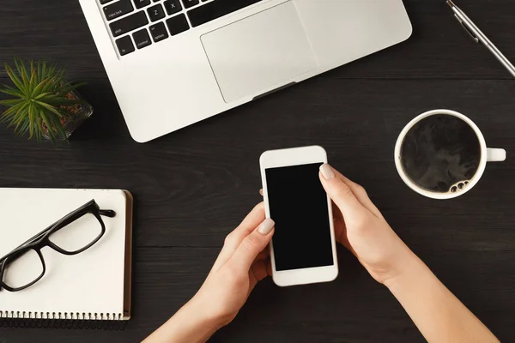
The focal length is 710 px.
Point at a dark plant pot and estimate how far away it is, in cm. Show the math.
Pixel: (76, 116)
Edge pixels: (49, 140), (87, 101)
Apparent size = sqrt((87 - 49)^2 + (140 - 101)^2) = 54 px
Actual size: about 5.7 cm
Depth = focal length * actual size / apparent size = 710 * 5.7 / 54 = 74.9 cm
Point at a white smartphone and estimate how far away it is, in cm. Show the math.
Pixel: (299, 217)
Edge pixels: (290, 150), (307, 282)
Apparent size = sqrt((307 - 290)^2 + (282 - 150)^2) = 133 px
Actual size: about 13.6 cm
Depth = focal length * actual size / apparent size = 710 * 13.6 / 133 = 72.6 cm
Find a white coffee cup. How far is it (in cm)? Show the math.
Pixel: (482, 162)
Edge pixels: (395, 158), (505, 154)
Apparent size = sqrt((505 - 395)^2 + (158 - 154)^2) = 110 px
Actual size: about 10.7 cm
Depth = focal length * actual size / apparent size = 710 * 10.7 / 110 = 69.1 cm
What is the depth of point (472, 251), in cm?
76.2
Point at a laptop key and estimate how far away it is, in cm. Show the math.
Pixel: (129, 23)
Edge pixels: (111, 31), (146, 16)
Apparent size = sqrt((146 - 111)^2 + (31 - 16)^2) = 38 px
Actual size: about 3.9 cm
Depth = focal length * actual size / apparent size = 710 * 3.9 / 38 = 72.9 cm
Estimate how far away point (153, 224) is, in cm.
77.7
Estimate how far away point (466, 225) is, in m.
0.76
